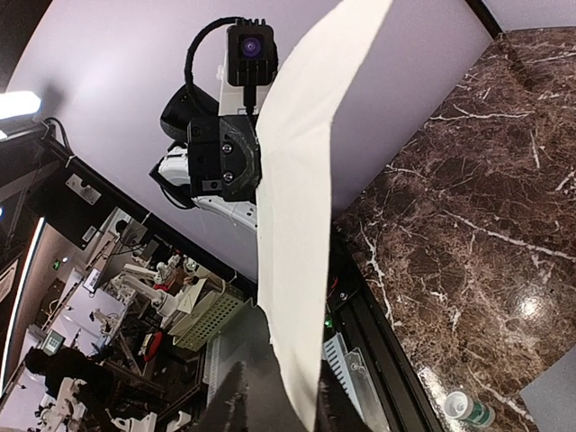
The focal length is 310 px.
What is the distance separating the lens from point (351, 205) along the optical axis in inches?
28.34

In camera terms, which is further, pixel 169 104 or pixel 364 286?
pixel 364 286

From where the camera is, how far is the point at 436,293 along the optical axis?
37.7 centimetres

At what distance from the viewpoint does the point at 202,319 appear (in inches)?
32.89

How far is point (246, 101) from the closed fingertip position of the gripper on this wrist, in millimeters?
207

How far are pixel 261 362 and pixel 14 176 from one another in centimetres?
430.6

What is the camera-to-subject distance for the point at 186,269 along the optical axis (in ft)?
4.01

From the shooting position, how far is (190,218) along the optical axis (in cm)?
76.1

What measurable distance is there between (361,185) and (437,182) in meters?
0.24

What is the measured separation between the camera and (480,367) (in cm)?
26.1

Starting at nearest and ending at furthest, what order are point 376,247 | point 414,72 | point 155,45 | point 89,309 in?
point 376,247
point 155,45
point 414,72
point 89,309

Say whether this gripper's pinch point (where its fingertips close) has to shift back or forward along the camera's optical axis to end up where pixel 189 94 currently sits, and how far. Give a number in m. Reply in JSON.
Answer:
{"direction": "forward", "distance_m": 0.197}

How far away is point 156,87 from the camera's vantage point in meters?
0.63

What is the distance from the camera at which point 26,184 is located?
3.36m

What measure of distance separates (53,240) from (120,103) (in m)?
5.01

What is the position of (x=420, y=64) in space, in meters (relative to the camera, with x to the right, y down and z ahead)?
(0.346, -0.373, 0.641)

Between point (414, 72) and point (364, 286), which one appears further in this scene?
point (414, 72)

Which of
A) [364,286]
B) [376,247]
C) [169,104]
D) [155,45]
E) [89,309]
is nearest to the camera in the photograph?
[169,104]

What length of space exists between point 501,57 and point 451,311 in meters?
0.60

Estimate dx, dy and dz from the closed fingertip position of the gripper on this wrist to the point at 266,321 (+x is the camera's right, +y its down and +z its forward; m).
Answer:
(-0.030, 0.194, 0.600)

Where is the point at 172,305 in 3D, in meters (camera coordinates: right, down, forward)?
(-0.473, 0.392, 1.267)

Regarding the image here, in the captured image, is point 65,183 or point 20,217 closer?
point 65,183

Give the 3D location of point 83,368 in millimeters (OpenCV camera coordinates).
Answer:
(-1607, 1243, 1961)

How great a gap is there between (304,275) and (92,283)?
428.2 cm

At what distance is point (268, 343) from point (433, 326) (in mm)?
379

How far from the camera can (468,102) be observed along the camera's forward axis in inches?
21.76

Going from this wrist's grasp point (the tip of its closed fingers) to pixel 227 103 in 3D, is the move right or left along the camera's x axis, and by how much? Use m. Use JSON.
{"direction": "left", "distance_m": 0.044}
